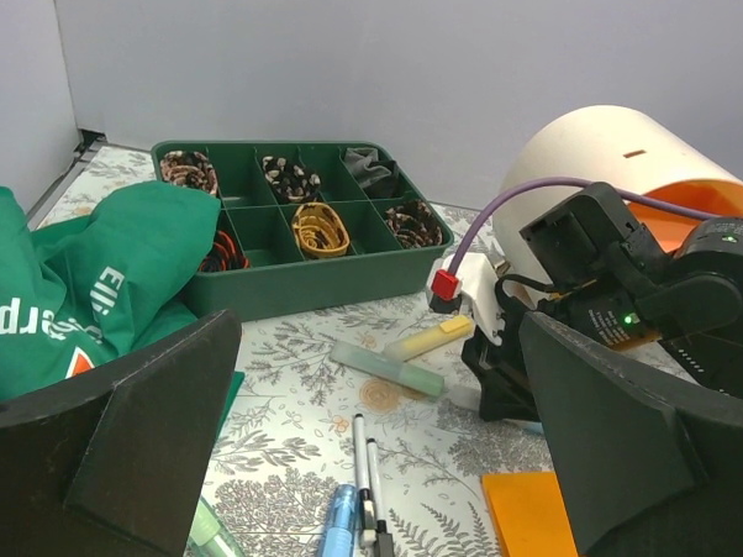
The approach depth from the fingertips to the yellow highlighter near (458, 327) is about 219 millimetres.
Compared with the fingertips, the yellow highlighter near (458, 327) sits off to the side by 85 millimetres right.
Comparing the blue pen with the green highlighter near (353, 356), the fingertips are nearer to the blue pen.
